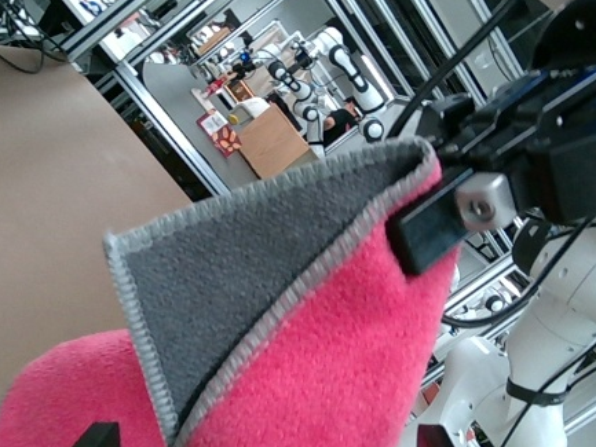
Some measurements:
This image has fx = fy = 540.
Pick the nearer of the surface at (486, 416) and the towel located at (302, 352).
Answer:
The towel located at (302, 352)
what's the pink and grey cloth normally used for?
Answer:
it's normally used for wiping, cleaning or drying things.
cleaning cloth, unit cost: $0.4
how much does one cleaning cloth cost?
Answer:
one cleaning cloth costs $0.4.
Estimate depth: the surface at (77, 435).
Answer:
7.9 inches
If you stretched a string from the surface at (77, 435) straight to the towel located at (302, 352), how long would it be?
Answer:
4.4 inches
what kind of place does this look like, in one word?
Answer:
lab
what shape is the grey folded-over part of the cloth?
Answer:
it's roughly a triangle.
